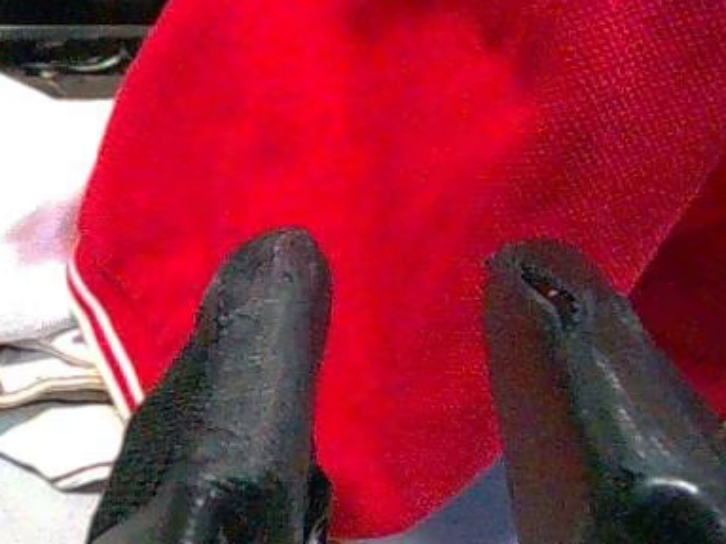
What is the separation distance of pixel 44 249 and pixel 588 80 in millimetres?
159

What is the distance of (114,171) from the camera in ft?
0.652

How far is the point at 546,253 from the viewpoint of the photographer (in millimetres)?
90

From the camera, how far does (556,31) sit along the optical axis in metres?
0.118

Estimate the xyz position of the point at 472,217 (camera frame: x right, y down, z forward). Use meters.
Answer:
(0.019, -0.010, 0.136)

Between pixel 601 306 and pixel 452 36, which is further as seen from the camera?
pixel 452 36

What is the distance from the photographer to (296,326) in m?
0.074

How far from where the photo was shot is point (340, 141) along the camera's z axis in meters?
0.183

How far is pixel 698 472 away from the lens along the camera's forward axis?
0.061 metres

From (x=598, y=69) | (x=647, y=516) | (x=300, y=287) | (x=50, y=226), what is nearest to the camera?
(x=647, y=516)

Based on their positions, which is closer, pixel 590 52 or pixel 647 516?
pixel 647 516

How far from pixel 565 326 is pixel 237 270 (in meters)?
0.034

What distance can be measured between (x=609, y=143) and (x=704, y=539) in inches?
2.73

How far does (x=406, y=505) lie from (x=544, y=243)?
9.1cm

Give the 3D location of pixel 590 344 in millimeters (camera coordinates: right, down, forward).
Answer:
(21, 7, 71)

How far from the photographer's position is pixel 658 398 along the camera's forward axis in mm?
67

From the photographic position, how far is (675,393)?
0.068 metres

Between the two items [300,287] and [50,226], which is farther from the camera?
[50,226]

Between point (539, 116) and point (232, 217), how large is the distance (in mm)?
95

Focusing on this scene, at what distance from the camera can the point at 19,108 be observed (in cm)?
25.5

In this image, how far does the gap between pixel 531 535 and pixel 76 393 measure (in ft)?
0.570

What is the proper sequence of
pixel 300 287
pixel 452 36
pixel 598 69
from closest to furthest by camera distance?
pixel 300 287
pixel 598 69
pixel 452 36

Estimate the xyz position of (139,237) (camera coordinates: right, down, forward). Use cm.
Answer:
(-5.9, -0.9, 20.0)
